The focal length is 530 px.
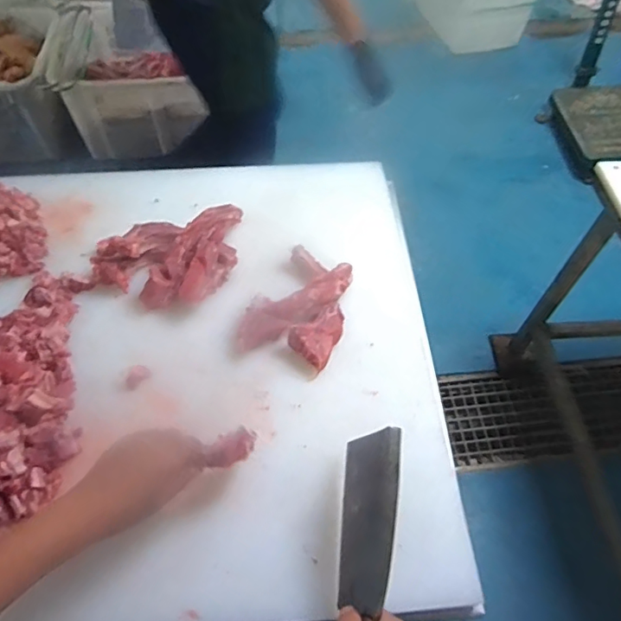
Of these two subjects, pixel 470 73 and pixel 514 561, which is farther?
pixel 470 73

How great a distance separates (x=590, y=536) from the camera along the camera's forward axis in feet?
4.231

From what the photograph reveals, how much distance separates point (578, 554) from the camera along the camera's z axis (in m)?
1.300

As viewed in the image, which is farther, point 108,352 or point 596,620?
point 596,620

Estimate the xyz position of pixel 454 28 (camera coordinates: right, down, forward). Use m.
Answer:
(0.655, -1.284, 2.399)

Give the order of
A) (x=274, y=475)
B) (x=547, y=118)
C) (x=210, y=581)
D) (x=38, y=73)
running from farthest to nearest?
(x=547, y=118)
(x=38, y=73)
(x=274, y=475)
(x=210, y=581)

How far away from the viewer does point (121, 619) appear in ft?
1.953

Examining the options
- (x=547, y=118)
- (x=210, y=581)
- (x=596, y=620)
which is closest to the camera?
(x=210, y=581)

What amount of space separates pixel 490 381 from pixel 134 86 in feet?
4.816

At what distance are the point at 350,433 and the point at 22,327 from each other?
508mm

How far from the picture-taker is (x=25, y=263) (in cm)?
86.6

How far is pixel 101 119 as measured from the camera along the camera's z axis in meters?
1.765

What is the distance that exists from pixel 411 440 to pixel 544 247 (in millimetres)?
1401

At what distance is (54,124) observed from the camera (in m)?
1.797

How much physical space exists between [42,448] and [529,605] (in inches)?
45.66

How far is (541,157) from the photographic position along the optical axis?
2166 mm

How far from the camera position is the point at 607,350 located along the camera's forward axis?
171.3cm

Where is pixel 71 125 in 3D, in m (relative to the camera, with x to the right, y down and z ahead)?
(-0.822, -0.635, 1.812)

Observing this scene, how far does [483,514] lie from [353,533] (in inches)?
32.39

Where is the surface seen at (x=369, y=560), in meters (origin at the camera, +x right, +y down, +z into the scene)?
(0.064, 0.271, 0.571)

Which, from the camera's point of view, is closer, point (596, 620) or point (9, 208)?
point (9, 208)

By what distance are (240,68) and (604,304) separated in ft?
3.939

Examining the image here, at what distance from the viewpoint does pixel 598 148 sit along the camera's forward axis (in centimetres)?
205.5
